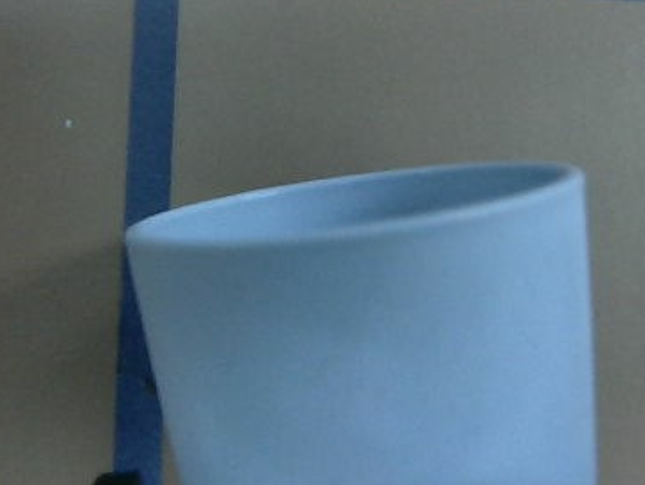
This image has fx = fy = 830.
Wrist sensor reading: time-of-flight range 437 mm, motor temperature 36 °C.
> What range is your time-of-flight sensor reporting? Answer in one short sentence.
The time-of-flight sensor is reporting 437 mm.
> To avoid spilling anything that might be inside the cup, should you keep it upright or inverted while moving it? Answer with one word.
Upright
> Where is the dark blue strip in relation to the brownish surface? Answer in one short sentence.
The dark blue strip is on the brownish surface.
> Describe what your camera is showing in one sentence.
A light blue cup is seen close up, in front of a plain brownish surface that has a dark blue strip running along it.
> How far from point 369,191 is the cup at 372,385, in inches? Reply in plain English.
roughly 2.0 in
